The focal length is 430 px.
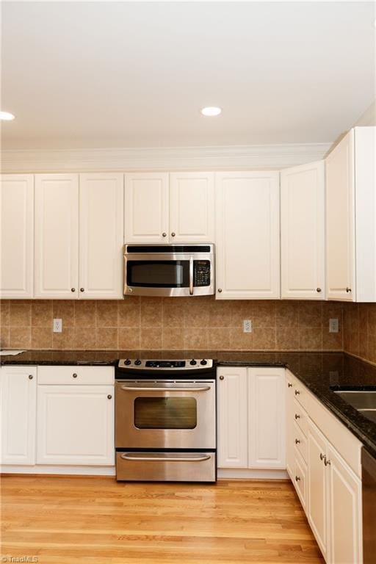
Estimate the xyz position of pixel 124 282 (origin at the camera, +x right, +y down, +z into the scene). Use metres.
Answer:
(-0.50, 0.00, 3.42)

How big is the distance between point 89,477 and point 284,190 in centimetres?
265

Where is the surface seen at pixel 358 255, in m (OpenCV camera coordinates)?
(0.95, -0.15, 2.40)

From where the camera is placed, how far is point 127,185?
348 cm

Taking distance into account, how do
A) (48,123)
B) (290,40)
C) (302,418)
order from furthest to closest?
(48,123), (302,418), (290,40)

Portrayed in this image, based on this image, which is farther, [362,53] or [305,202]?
[305,202]

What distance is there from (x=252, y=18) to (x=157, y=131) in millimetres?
1463

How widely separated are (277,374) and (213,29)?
2.25 m

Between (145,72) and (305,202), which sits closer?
(145,72)

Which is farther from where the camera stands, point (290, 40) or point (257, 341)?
point (257, 341)

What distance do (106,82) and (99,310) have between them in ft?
6.29

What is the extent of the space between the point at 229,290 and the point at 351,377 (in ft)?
3.84

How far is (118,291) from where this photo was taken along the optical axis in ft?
11.4

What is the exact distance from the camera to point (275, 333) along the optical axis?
12.1 ft

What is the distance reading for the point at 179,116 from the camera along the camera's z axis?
9.91 feet

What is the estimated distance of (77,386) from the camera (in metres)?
3.25

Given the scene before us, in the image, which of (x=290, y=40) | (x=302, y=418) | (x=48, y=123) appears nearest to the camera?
(x=290, y=40)

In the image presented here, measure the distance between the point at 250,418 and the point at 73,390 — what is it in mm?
1335

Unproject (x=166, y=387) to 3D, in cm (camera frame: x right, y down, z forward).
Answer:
(-16, 77, 316)

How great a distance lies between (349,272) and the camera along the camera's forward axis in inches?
98.0

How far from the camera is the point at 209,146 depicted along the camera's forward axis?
3621mm

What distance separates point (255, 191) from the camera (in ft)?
11.2

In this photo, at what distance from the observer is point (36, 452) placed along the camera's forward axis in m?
3.27
